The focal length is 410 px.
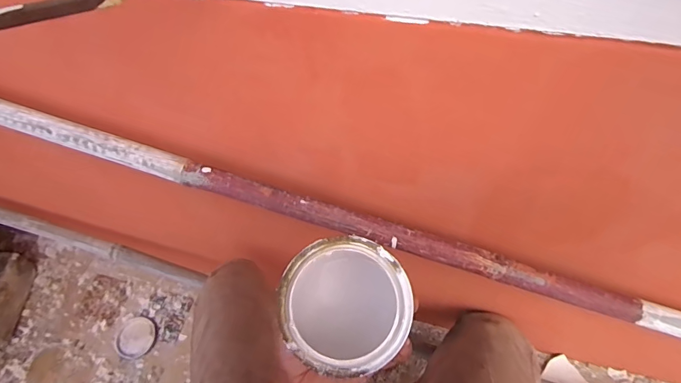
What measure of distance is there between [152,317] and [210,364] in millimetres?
435

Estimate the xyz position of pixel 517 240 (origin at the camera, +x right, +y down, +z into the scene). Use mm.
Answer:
(221, 62, 514)

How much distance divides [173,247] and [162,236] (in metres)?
0.041

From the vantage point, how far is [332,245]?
0.332 metres

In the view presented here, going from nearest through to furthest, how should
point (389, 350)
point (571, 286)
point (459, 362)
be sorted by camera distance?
point (389, 350), point (571, 286), point (459, 362)

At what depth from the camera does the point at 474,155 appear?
398 mm

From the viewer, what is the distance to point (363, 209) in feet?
1.690

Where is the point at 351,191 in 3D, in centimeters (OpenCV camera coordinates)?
(1.3, 0.0, 50.0)

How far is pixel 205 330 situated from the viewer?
63.7 centimetres

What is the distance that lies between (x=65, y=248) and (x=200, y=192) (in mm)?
384

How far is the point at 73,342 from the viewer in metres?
0.938

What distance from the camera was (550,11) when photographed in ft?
0.901

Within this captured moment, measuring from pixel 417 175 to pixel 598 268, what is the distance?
26.4 cm

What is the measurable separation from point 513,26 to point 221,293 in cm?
56.8

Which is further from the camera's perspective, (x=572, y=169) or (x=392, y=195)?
(x=392, y=195)

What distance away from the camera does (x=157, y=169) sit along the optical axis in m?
0.495

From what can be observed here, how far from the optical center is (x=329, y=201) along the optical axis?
521 millimetres

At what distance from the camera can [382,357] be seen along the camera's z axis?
0.991ft

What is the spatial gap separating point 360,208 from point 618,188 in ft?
0.887

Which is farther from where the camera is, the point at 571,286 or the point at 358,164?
the point at 571,286

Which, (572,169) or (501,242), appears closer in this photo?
(572,169)

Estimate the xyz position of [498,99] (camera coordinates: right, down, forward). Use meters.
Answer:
(0.134, -0.078, 0.349)

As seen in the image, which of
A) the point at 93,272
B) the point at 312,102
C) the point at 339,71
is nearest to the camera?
the point at 339,71
